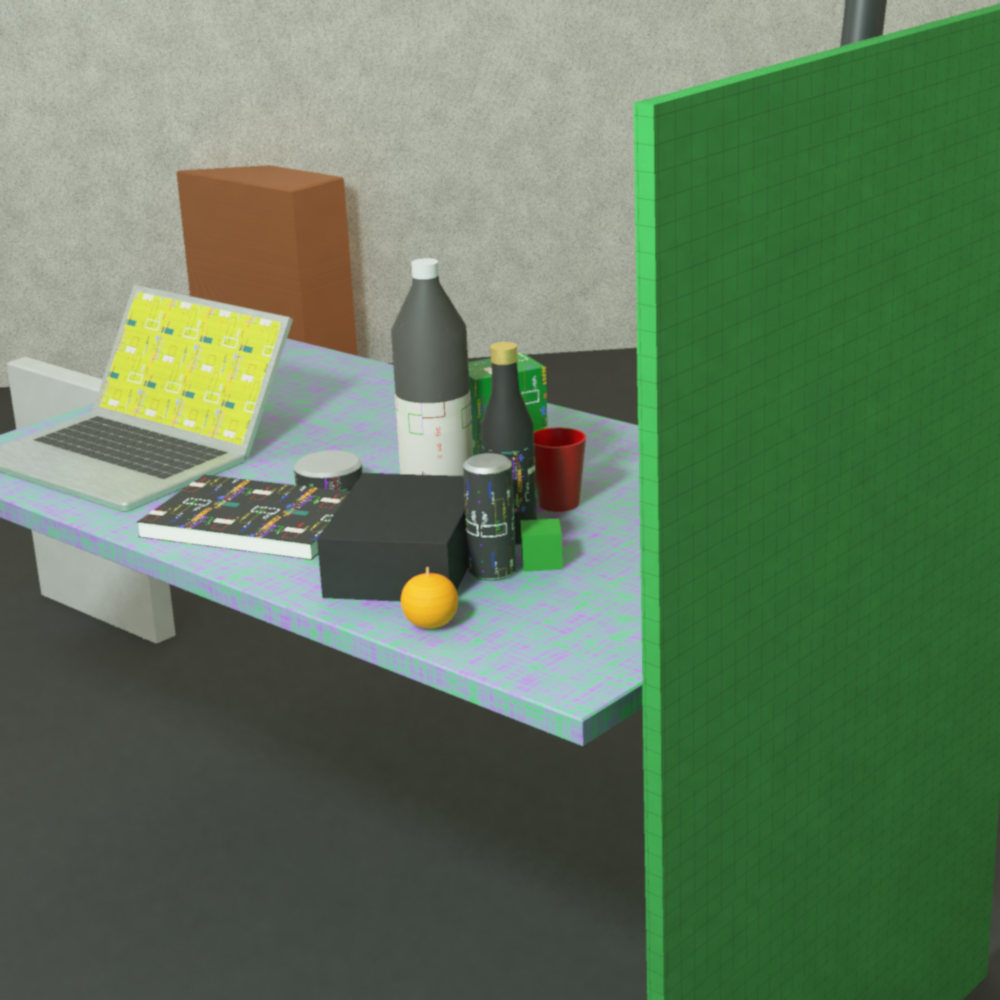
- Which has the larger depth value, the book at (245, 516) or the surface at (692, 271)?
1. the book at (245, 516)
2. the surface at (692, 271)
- 1. the book at (245, 516)
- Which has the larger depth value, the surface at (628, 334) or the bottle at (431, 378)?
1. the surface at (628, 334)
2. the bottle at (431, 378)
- 1. the surface at (628, 334)
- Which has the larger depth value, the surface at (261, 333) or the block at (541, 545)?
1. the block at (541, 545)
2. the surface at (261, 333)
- 2. the surface at (261, 333)
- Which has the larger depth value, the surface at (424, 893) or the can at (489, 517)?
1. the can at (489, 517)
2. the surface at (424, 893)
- 2. the surface at (424, 893)
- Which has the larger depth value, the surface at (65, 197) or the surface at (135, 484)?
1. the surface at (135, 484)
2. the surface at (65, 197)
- 2. the surface at (65, 197)
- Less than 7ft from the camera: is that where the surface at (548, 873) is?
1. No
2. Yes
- 1. No
